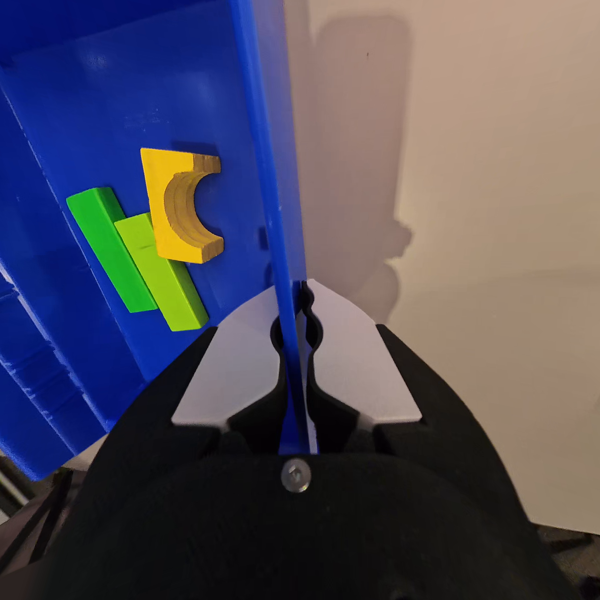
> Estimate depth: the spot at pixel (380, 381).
The depth is 75 millimeters.
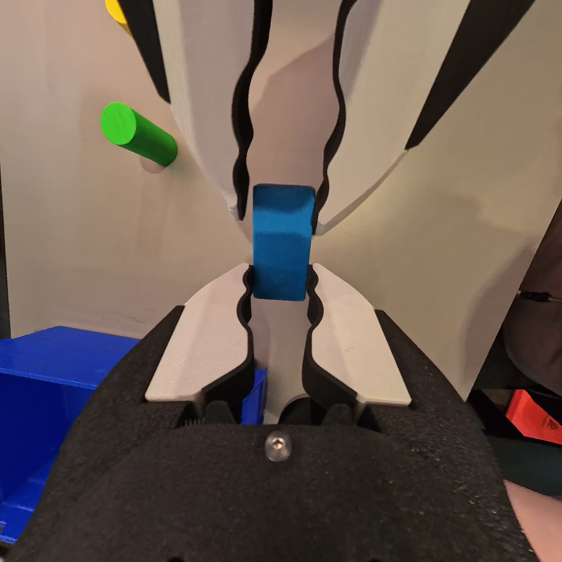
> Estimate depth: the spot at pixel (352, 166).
The depth is 84 millimeters.
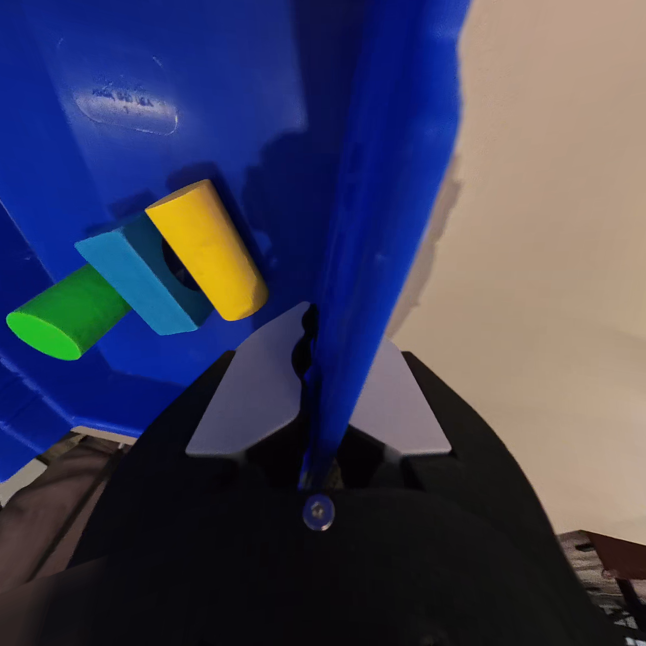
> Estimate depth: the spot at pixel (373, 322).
The depth is 50 millimeters.
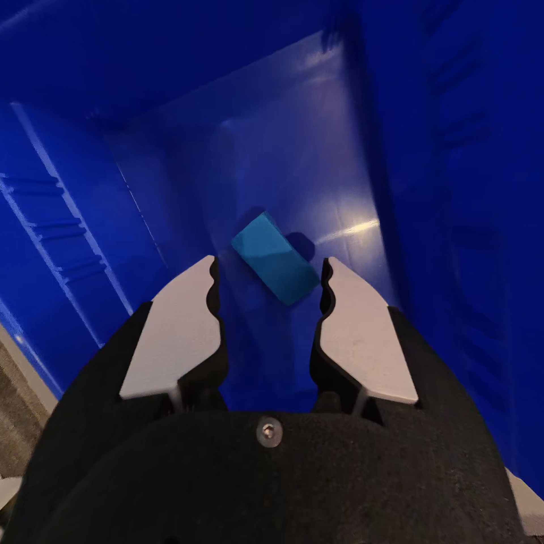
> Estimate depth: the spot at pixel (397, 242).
The depth is 169 millimeters.
